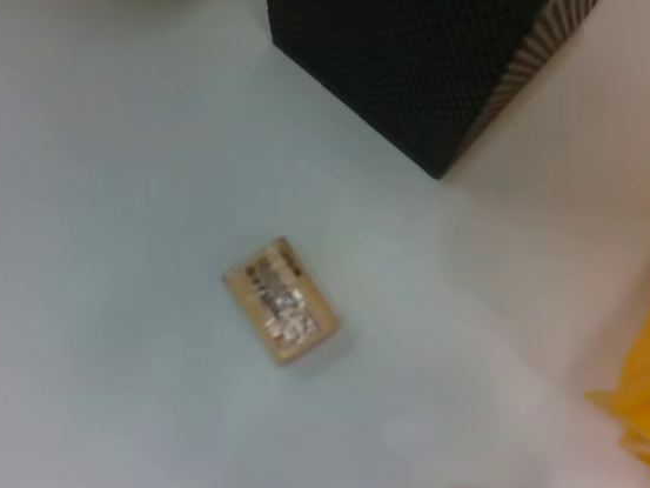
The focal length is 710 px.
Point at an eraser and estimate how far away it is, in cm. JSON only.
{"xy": [281, 300], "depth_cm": 20.5}
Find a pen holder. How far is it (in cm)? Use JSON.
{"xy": [426, 53], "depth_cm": 16.2}
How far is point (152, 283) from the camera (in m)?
0.220
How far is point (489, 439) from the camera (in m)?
0.208
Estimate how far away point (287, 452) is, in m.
0.209
